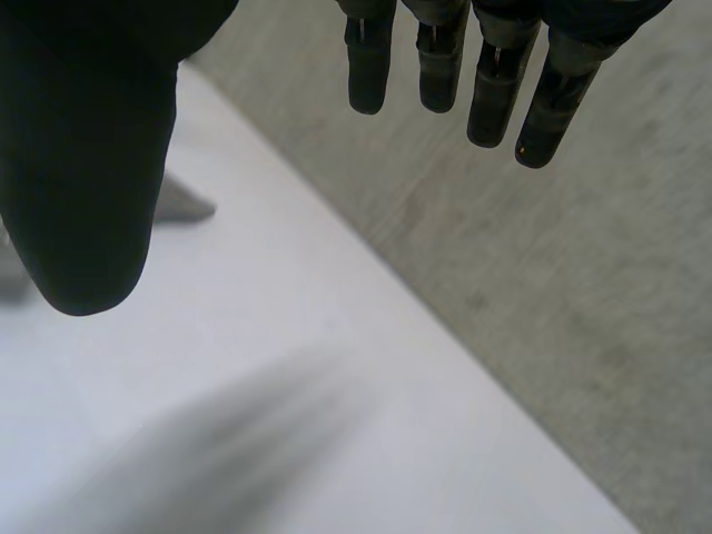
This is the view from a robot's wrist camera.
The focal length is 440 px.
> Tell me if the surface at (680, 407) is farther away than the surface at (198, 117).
no
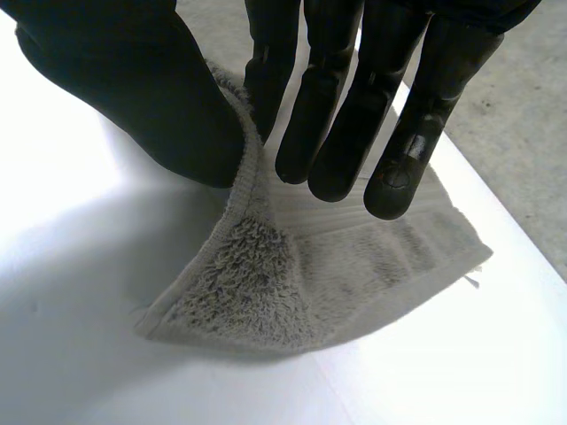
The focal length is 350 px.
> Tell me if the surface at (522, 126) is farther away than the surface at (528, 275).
yes
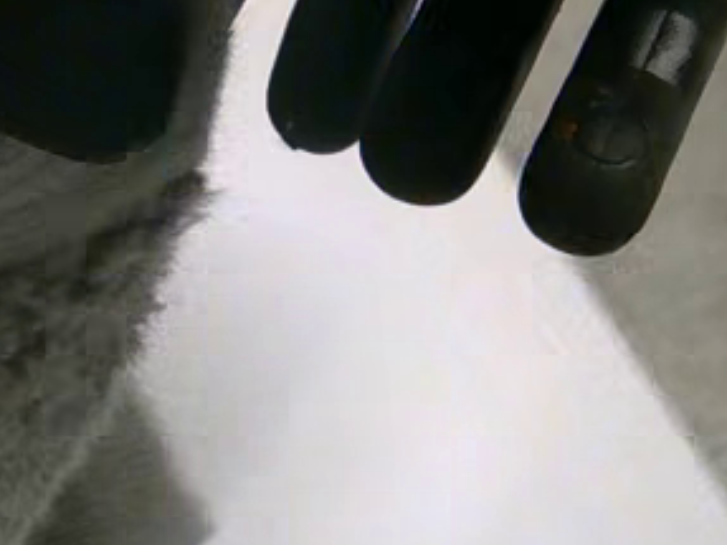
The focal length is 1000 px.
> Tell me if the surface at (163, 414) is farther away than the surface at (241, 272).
no
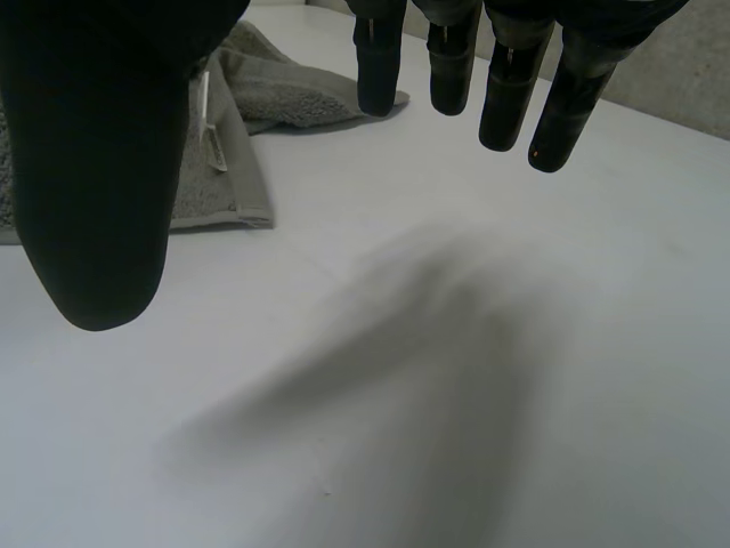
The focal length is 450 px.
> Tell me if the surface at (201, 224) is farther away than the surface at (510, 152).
no
